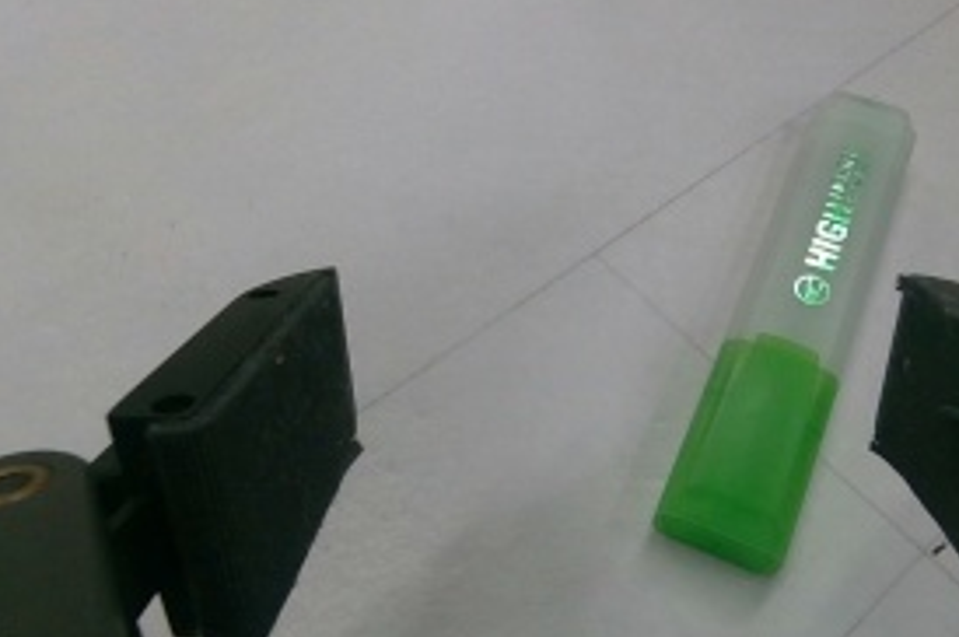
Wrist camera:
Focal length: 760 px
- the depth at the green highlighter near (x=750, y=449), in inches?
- 5.4 inches
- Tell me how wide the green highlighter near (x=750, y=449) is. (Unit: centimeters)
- 2.3 centimeters
